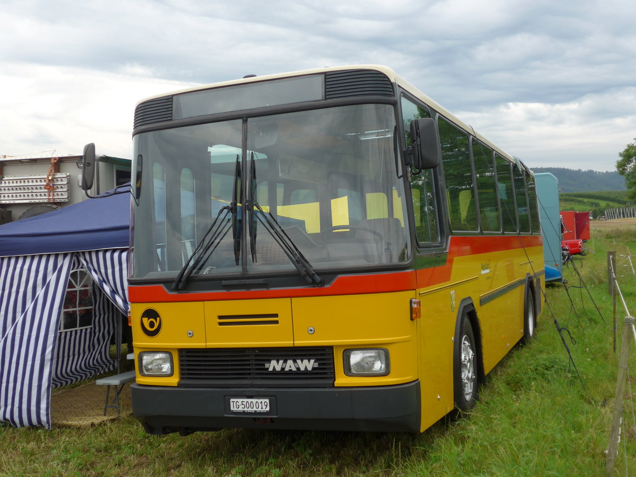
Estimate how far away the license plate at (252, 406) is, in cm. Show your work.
Edge pixels: (229, 405), (270, 406)
Physical size ≈ 29.1 cm
Size in the image = √((270 - 229)² + (406 - 405)²) = 41 px
Focal length ≈ 810 px
Distance = focal length · physical size / size in the image = 810 · 29.1 / 41 = 574.9 cm
